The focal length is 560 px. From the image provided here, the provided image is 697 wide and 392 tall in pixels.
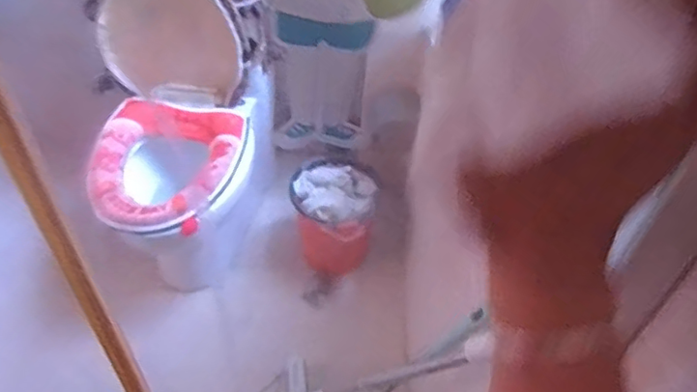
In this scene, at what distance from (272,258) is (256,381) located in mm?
351

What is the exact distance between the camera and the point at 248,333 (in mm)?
1661

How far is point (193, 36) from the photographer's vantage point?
1.42 m

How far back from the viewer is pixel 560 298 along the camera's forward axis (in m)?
0.26

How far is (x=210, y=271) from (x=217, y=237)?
4.02 inches

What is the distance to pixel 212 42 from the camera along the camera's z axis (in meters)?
1.44

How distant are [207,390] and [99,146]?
2.435ft

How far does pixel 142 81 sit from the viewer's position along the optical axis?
1458 millimetres

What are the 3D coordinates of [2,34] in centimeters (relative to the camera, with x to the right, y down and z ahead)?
(-97.8, -45.8, 161.1)

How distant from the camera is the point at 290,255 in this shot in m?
1.67

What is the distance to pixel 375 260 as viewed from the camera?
5.323 feet

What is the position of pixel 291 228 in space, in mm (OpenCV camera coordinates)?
(-168, 95, 1669)

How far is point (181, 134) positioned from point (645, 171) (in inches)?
54.96

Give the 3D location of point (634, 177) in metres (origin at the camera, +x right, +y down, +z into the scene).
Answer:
(0.124, -0.008, 0.239)

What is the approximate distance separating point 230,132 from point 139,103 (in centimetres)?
24.1

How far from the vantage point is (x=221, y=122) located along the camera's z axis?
4.999 ft

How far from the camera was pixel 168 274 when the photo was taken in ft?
5.39

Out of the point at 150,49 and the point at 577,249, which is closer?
the point at 577,249

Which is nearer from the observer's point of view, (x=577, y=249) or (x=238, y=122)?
(x=577, y=249)

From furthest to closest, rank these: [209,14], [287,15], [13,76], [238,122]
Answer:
[13,76] > [238,122] > [209,14] > [287,15]

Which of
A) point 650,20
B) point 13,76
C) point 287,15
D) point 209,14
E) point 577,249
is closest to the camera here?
point 650,20

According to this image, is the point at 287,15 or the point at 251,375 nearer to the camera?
the point at 287,15

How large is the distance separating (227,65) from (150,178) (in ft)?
1.19
